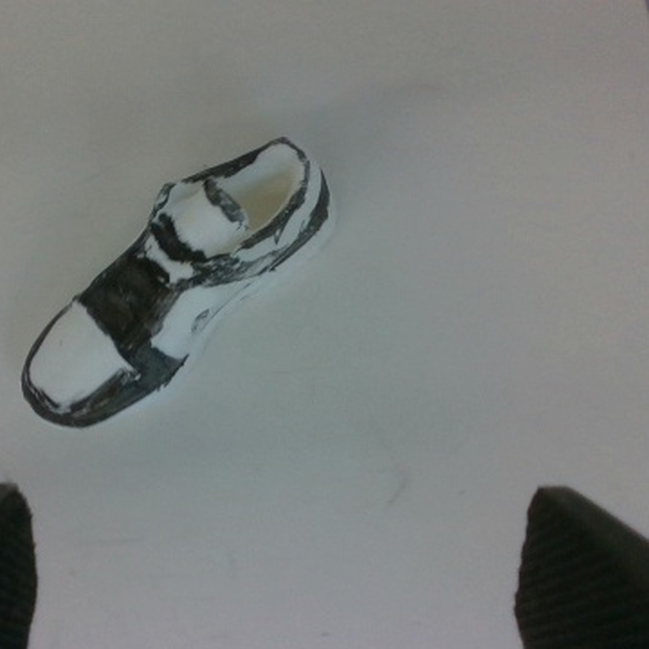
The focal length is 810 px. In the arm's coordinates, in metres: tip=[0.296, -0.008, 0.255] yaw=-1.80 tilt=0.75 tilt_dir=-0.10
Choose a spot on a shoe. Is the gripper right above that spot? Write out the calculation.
Shoe: at (179, 280)
Spot straight below the gripper: (315, 623)
Gap right in the picture ≈ -0.049 m
Gap up in the picture ≈ 0.125 m
Picture right, in the arm's axes = (cos(yaw), sin(yaw)) = (cos(-1.80), sin(-1.80)) = (-0.227, -0.974)
Picture up, in the arm's axes = (-sin(yaw), cos(yaw)) = (0.974, -0.227)
Move = gap right * picture right + gap up * picture up = -0.049 * (-0.227, -0.974) + 0.125 * (0.974, -0.227) = (0.133, 0.019) m
New position = tip + move = (0.296, -0.008) + (0.133, 0.019) = (0.429, 0.011) m
Distance to move = sqrt(0.133^2 + 0.019^2) = 0.134 m
Lined up (within 0.02 m)? 0.134 >= 0.02, so no
